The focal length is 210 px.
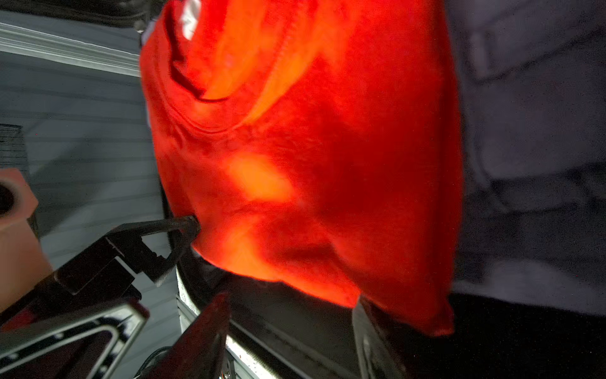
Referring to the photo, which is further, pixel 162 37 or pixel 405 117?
pixel 162 37

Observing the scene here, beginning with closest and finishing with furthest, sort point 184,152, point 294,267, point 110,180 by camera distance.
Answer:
point 294,267
point 184,152
point 110,180

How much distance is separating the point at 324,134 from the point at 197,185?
0.411ft

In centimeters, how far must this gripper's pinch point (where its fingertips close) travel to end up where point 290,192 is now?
4.8

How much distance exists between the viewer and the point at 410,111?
2.78 inches

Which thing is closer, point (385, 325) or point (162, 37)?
point (385, 325)

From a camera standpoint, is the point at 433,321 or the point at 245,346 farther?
the point at 245,346

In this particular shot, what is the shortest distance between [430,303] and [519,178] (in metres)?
0.044

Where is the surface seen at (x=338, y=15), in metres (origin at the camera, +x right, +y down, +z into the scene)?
(0.017, -0.057, 0.076)

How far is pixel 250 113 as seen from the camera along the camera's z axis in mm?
124

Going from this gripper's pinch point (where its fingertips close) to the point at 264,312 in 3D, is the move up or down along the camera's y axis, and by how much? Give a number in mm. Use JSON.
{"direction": "down", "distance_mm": 47}

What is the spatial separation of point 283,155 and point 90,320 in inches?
4.56

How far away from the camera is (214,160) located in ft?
0.490

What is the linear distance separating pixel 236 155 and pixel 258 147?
0.021 metres

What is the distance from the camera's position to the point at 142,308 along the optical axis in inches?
4.23

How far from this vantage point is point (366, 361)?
0.275 feet

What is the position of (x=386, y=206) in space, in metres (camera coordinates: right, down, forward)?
(0.034, 0.007, 0.077)

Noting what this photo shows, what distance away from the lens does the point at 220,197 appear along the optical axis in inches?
5.93

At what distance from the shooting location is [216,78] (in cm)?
14.9

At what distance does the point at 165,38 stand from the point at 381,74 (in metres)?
0.194

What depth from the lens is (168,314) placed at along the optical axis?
727mm

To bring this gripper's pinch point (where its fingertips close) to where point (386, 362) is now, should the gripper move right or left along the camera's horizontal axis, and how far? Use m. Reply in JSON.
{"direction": "right", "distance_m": 0.031}

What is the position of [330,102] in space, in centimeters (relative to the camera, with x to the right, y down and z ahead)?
(1.6, -3.2, 8.7)

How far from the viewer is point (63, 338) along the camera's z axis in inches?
3.78

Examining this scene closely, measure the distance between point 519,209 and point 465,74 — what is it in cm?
4.1

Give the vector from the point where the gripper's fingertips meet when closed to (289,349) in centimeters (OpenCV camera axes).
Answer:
(0.0, 4.6, 3.9)

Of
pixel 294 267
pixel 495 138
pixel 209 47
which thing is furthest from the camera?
pixel 209 47
